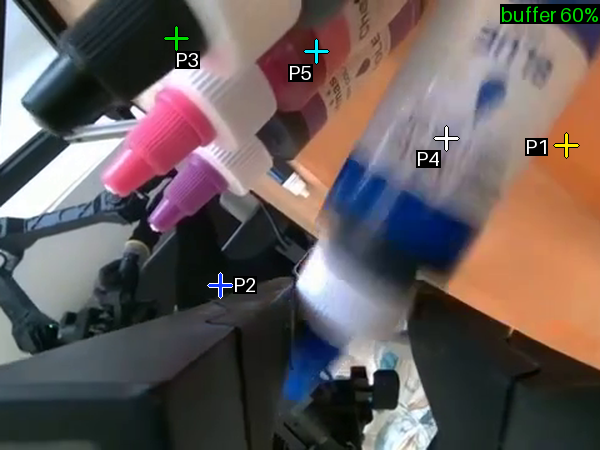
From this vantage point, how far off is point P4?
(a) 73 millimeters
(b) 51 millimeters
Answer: a
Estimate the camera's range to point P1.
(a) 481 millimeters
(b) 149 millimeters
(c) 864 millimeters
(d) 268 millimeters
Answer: b
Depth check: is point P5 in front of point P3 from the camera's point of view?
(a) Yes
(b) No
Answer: b
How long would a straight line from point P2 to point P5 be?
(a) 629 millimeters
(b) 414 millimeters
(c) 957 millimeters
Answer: c
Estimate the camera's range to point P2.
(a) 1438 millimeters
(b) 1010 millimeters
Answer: b
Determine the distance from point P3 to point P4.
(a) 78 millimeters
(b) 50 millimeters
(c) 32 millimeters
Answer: b
